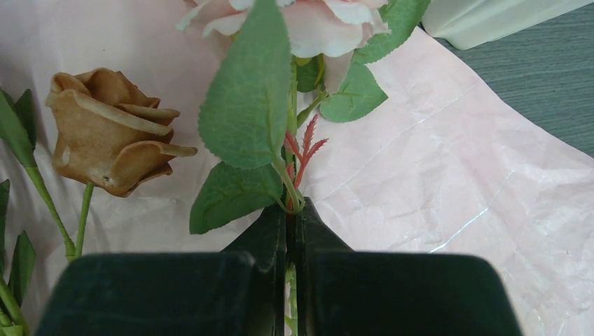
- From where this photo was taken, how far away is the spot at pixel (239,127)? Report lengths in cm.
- 8.8 cm.
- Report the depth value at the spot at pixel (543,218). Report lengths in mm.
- 194 mm.
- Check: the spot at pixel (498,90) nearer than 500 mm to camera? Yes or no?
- Yes.
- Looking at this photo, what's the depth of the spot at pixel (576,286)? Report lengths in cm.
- 19.6 cm.
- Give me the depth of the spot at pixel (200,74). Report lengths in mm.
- 141 mm.
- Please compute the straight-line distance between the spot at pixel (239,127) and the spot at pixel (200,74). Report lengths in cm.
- 6.9 cm.
